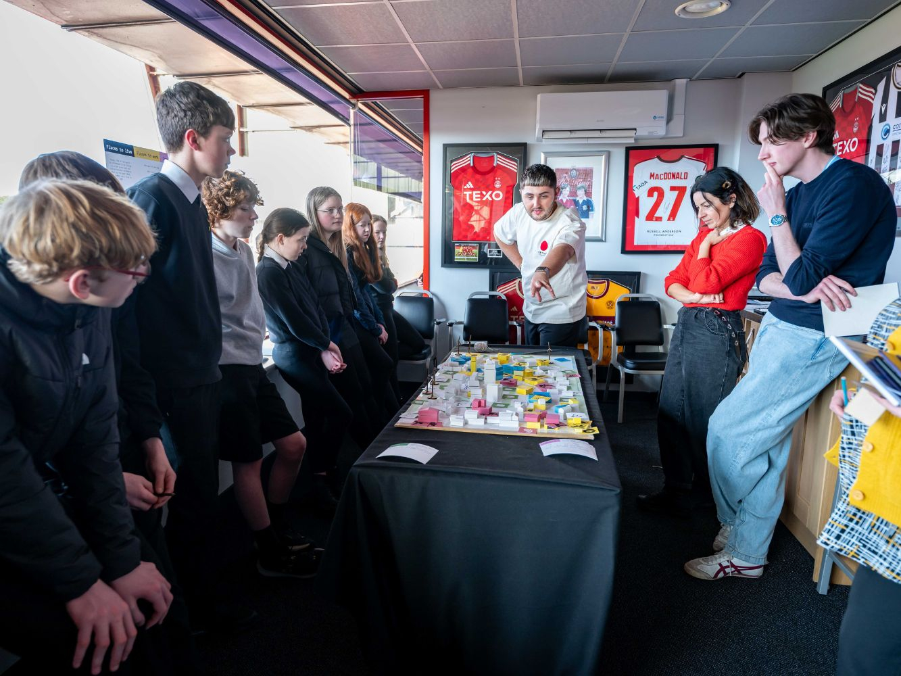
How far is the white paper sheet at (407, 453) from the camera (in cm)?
141.1
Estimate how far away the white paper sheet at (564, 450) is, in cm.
143.4
